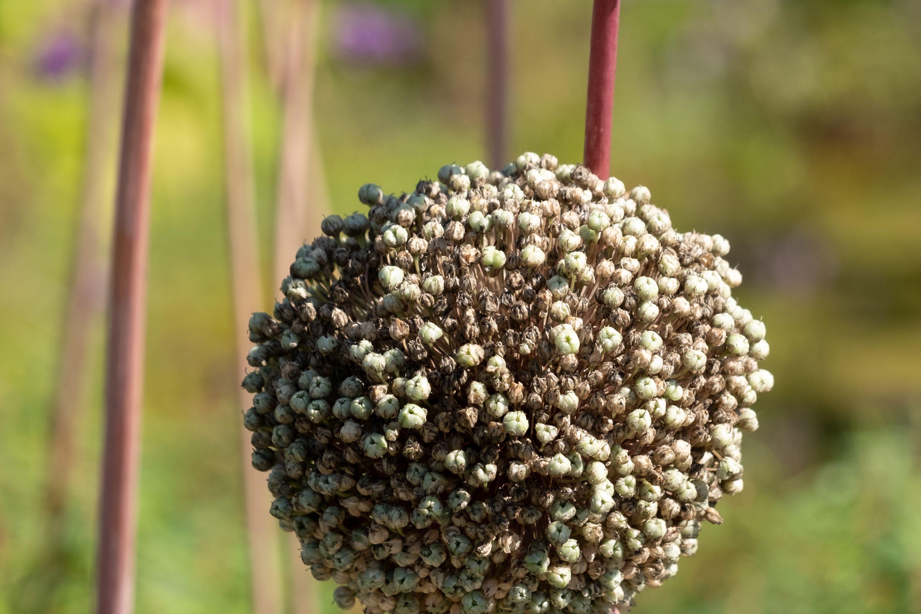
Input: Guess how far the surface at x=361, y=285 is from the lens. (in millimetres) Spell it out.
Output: Two hundred ninety-six millimetres
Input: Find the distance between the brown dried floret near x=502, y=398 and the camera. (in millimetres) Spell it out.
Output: Two hundred eighty-eight millimetres
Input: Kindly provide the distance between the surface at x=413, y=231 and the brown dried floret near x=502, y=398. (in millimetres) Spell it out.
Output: Twenty-eight millimetres
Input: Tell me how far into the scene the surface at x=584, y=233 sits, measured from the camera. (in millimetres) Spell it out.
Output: Two hundred ninety-two millimetres
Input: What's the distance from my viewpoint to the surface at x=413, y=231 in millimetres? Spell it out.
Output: Two hundred ninety-five millimetres
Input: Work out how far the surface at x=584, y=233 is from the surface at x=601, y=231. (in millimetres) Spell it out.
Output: Three millimetres
